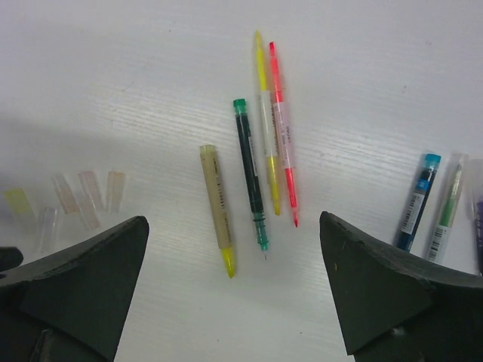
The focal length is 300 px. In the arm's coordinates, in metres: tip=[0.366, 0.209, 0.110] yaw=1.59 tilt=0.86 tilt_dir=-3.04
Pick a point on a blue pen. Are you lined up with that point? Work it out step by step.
Blue pen: pixel (419, 196)
Spot straight below the gripper: (247, 205)
Gap right in the picture ≈ 0.123 m
Gap up in the picture ≈ 0.008 m
Picture right, in the arm's axes = (cos(yaw), sin(yaw)) = (cos(1.59), sin(1.59)) = (-0.019, 1.000)
Picture up, in the arm's axes = (-sin(yaw), cos(yaw)) = (-1.000, -0.019)
Move = gap right × picture right + gap up × picture up = 0.123 × (-0.019, 1.000) + 0.008 × (-1.000, -0.019) = (-0.010, 0.123) m
Goal = tip + move = (0.366, 0.209) + (-0.010, 0.123) = (0.356, 0.332) m
Length of the move = √((-0.010)² + 0.123²) = 0.123 m
Lined up (within 0.02 m)? 0.123 ≥ 0.02, so no
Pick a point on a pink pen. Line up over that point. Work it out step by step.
Pink pen: pixel (282, 122)
Spot straight below the gripper: (247, 205)
Gap right in the picture ≈ 0.027 m
Gap up in the picture ≈ 0.062 m
Picture right, in the arm's axes = (cos(yaw), sin(yaw)) = (cos(1.59), sin(1.59)) = (-0.019, 1.000)
Picture up, in the arm's axes = (-sin(yaw), cos(yaw)) = (-1.000, -0.019)
Move = gap right × picture right + gap up × picture up = 0.027 × (-0.019, 1.000) + 0.062 × (-1.000, -0.019) = (-0.063, 0.026) m
Goal = tip + move = (0.366, 0.209) + (-0.063, 0.026) = (0.303, 0.235) m
Length of the move = √((-0.063)² + 0.026²) = 0.068 m
Already lined up (within 0.02 m)? 0.068 ≥ 0.02, so no
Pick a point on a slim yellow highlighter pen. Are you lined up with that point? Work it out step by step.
Slim yellow highlighter pen: pixel (208, 156)
Spot straight below the gripper: (247, 205)
Gap right in the picture ≈ -0.028 m
Gap up in the picture ≈ 0.039 m
Picture right, in the arm's axes = (cos(yaw), sin(yaw)) = (cos(1.59), sin(1.59)) = (-0.019, 1.000)
Picture up, in the arm's axes = (-sin(yaw), cos(yaw)) = (-1.000, -0.019)
Move = gap right × picture right + gap up × picture up = -0.028 × (-0.019, 1.000) + 0.039 × (-1.000, -0.019) = (-0.038, -0.029) m
Goal = tip + move = (0.366, 0.209) + (-0.038, -0.029) = (0.328, 0.180) m
Length of the move = √((-0.038)² + (-0.029)²) = 0.048 m
Lined up (within 0.02 m)? 0.048 ≥ 0.02, so no
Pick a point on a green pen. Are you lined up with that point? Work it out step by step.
Green pen: pixel (453, 186)
Spot straight below the gripper: (247, 205)
Gap right in the picture ≈ 0.148 m
Gap up in the picture ≈ 0.014 m
Picture right, in the arm's axes = (cos(yaw), sin(yaw)) = (cos(1.59), sin(1.59)) = (-0.019, 1.000)
Picture up, in the arm's axes = (-sin(yaw), cos(yaw)) = (-1.000, -0.019)
Move = gap right × picture right + gap up × picture up = 0.148 × (-0.019, 1.000) + 0.014 × (-1.000, -0.019) = (-0.017, 0.148) m
Goal = tip + move = (0.366, 0.209) + (-0.017, 0.148) = (0.349, 0.357) m
Length of the move = √((-0.017)² + 0.148²) = 0.149 m
Lined up (within 0.02 m)? 0.149 ≥ 0.02, so no
